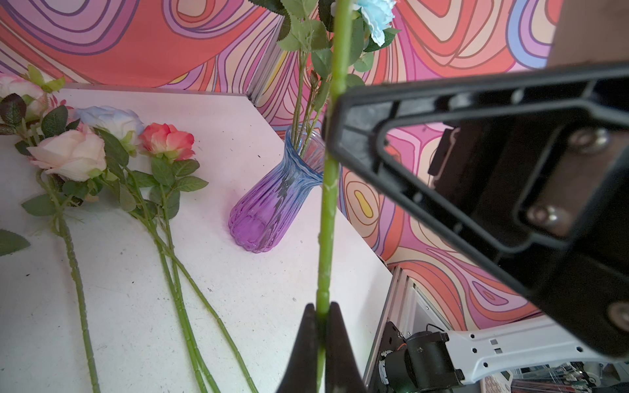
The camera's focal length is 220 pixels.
camera-to-purple vase near (269, 207) distance (centimeters):
35
the point at (324, 262) camera distance (centimeters):
8
depth at the point at (454, 29) (centimeters):
48
depth order the point at (196, 86) vs the point at (511, 200) - farther:
point at (196, 86)
farther item, the point at (532, 362) vs the point at (98, 59):
point at (98, 59)
the point at (127, 42) depth value (centimeters):
43
